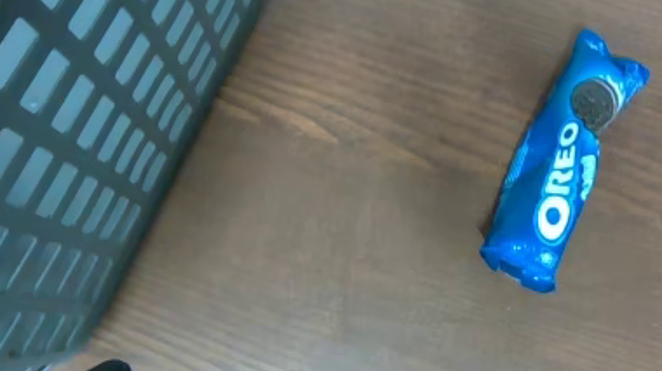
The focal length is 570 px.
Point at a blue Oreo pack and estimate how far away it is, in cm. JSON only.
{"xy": [551, 175], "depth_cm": 38.6}
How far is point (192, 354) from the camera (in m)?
0.38
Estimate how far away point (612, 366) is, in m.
0.38
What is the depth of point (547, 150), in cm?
39.7
